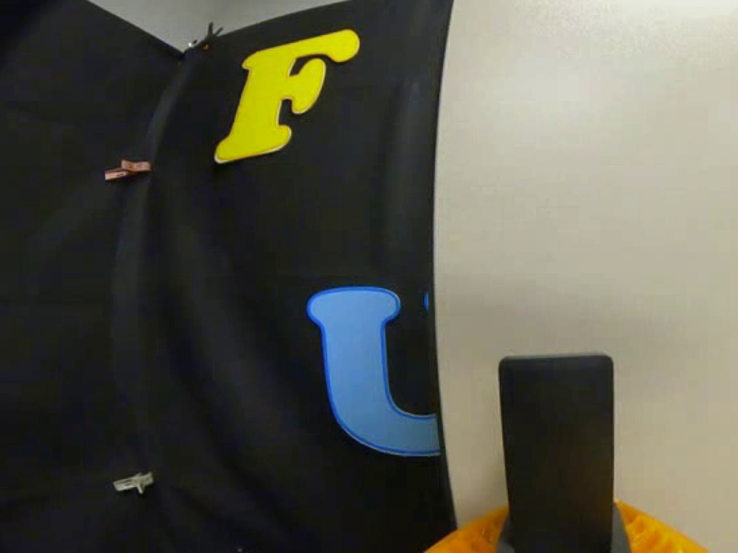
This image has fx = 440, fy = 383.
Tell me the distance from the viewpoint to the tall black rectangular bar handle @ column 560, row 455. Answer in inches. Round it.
Around 4 in
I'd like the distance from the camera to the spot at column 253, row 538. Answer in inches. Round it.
Around 27 in
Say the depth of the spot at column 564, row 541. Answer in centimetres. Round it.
Around 10 cm
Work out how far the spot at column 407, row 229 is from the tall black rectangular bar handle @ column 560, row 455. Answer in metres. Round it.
Around 0.55 m
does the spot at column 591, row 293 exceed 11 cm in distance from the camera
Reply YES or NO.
YES
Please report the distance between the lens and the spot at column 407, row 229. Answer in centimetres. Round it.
Around 63 cm
